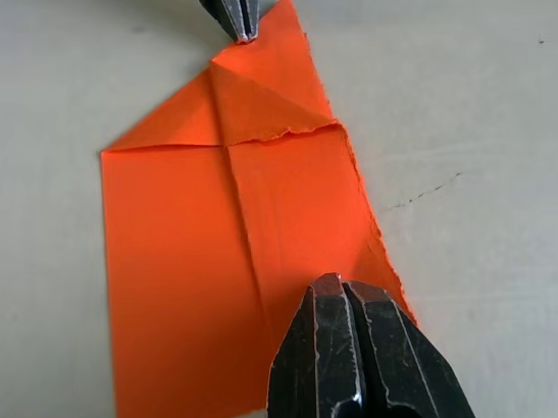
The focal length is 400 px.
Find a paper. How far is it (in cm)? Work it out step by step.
Location: (236, 198)
Endpoints: (108, 263), (358, 173)
Size in pixels = √((358 − 108)² + (263 − 173)²) = 266 px
Real size ≈ 7.4 cm
Distance = focal length × real size / size in pixels = 400 × 7.4 / 266 = 11.1 cm
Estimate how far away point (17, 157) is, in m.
0.109
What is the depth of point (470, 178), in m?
0.126
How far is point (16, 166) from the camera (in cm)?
10.8
